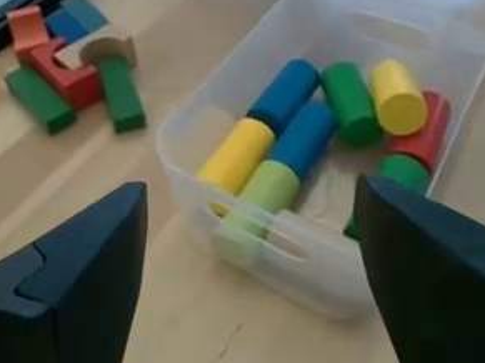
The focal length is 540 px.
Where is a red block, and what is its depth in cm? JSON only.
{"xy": [77, 84], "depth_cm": 41.7}
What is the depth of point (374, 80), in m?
0.371
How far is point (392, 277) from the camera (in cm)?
8.9
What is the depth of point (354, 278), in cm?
28.5
